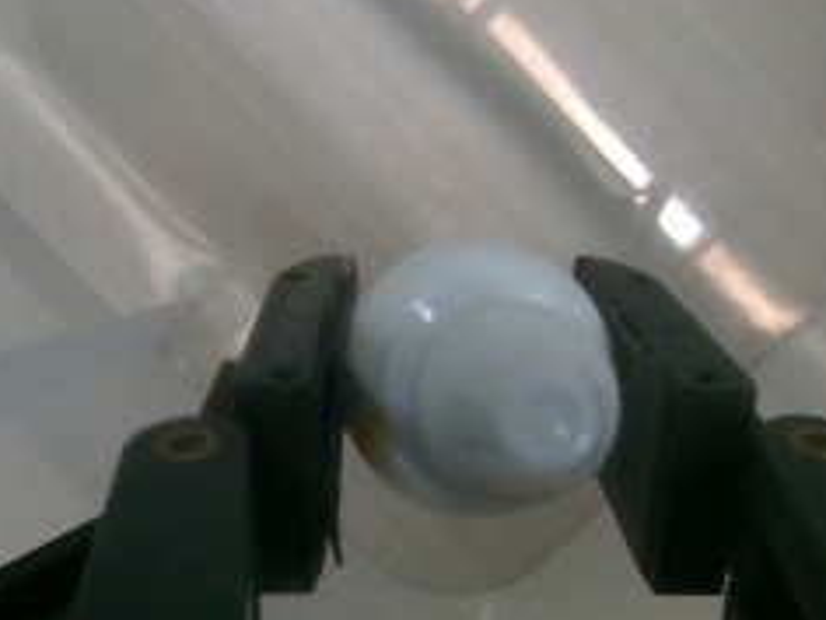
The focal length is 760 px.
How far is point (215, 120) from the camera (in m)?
0.16
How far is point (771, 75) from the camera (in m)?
0.15
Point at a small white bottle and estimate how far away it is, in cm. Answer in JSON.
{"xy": [481, 390], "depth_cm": 7.1}
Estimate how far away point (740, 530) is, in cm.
7.2
